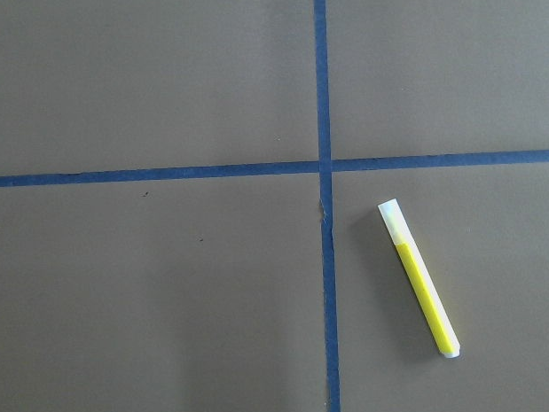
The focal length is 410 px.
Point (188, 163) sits 14 inches from the camera.
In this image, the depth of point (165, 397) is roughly 14 inches.
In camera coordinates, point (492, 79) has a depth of 13 inches.
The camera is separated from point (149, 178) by 14 inches.
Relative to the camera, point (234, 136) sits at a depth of 14 inches.
